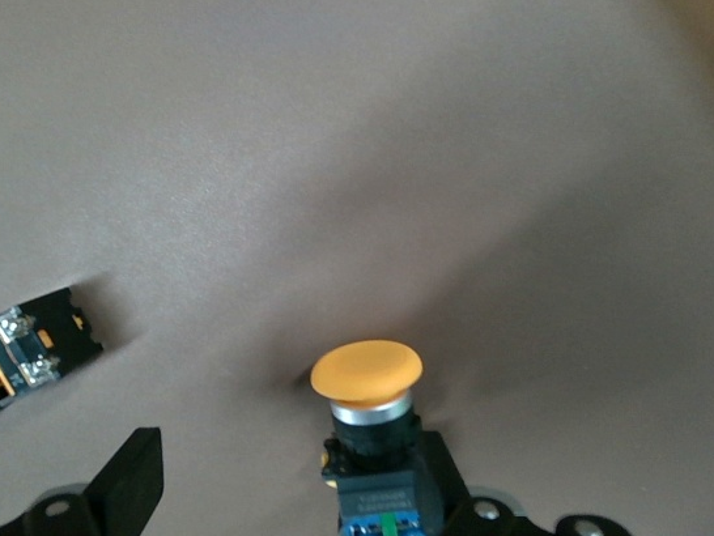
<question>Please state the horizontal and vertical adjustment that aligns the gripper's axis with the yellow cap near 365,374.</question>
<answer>right: 2.4 centimeters; up: 2.3 centimeters</answer>
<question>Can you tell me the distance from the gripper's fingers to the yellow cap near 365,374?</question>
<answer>3.4 centimeters</answer>
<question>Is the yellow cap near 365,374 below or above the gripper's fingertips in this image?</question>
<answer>above</answer>
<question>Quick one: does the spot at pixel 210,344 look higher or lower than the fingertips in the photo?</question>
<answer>higher</answer>
